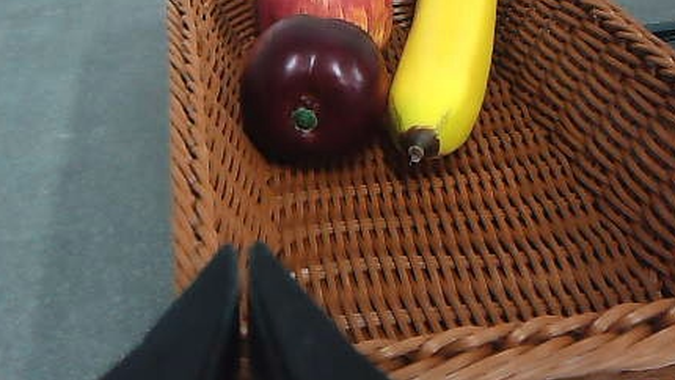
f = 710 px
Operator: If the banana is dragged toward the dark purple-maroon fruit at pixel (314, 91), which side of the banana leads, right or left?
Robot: left
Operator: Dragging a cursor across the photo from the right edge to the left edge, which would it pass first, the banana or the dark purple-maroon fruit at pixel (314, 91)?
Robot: the banana
